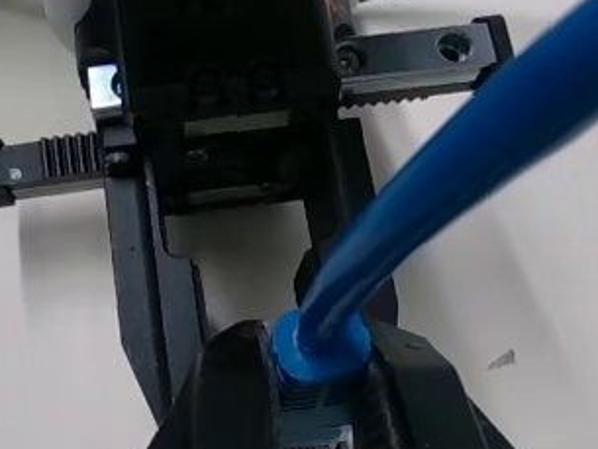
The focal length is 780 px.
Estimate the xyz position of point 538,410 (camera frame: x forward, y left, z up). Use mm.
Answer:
(169, -51, -40)

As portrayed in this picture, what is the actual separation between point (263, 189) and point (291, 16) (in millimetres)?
40

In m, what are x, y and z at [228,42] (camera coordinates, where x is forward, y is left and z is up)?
(0.125, 0.011, 0.029)

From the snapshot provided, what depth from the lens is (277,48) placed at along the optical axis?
127mm

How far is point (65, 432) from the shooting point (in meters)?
0.153

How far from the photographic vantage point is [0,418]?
154 mm

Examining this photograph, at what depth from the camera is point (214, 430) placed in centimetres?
7.0

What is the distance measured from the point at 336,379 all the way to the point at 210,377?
1.5 cm

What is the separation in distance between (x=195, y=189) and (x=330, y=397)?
7.3 cm

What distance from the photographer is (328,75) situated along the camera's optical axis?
0.129 metres

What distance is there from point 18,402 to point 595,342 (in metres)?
0.128

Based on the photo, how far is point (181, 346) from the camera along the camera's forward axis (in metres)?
0.126

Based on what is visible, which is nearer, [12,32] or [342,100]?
[342,100]

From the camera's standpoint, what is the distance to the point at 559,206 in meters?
0.203

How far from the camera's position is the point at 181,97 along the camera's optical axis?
0.404 feet

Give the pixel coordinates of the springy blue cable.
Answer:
(532, 106)

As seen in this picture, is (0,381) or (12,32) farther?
(12,32)
